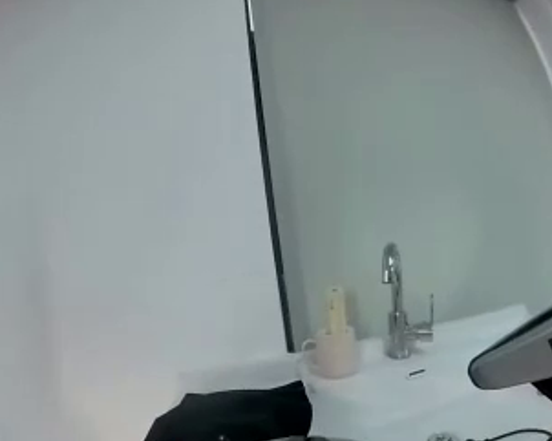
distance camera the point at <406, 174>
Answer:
Around 838mm.
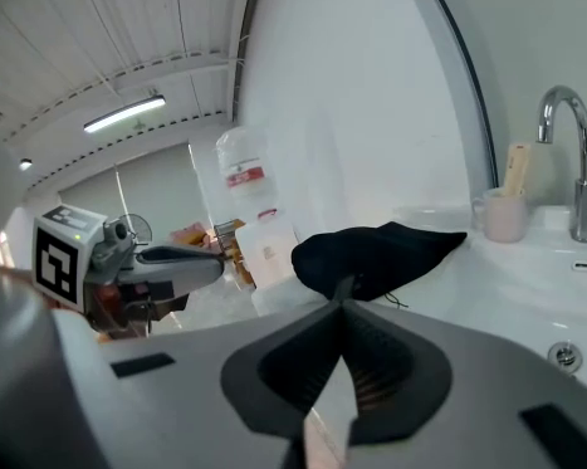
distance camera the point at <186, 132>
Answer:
Around 3305mm.
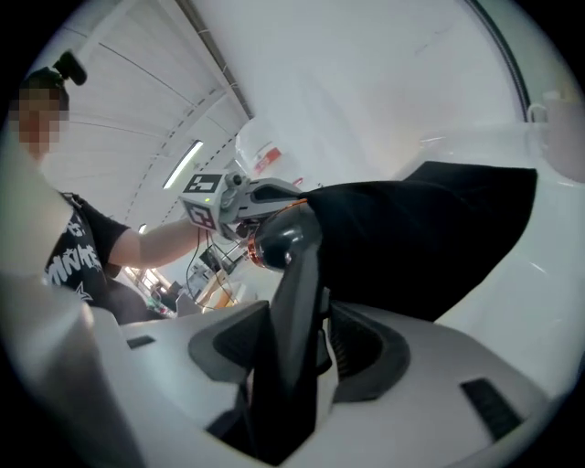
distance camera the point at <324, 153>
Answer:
Around 958mm.
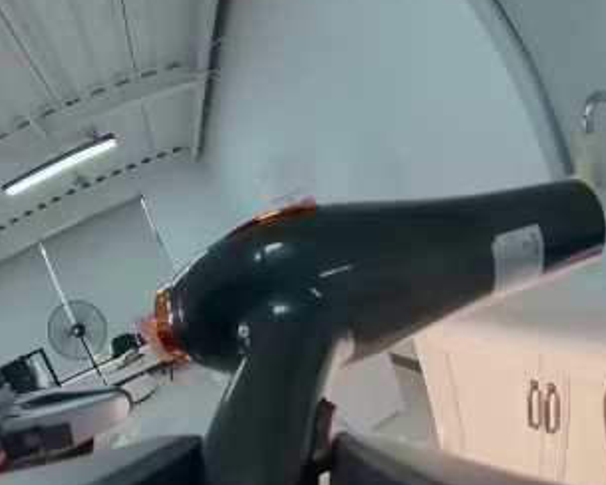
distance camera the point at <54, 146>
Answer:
Around 2353mm.
